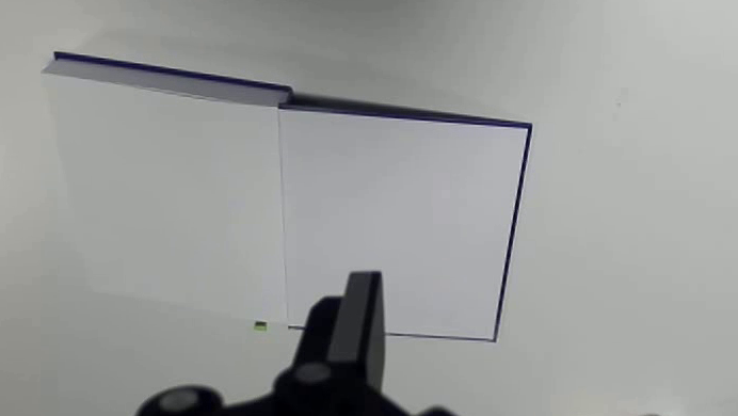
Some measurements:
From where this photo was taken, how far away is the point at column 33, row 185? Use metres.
0.734 metres, roughly.
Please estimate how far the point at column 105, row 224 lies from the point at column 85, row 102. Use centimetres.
About 12.3 centimetres.
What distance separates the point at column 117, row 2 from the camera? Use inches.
Estimated at 24.0 inches.
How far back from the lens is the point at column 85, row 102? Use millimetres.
The point at column 85, row 102 sits about 627 millimetres away.
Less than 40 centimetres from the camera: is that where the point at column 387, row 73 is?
no
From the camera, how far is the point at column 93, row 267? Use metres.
0.728 metres or so.
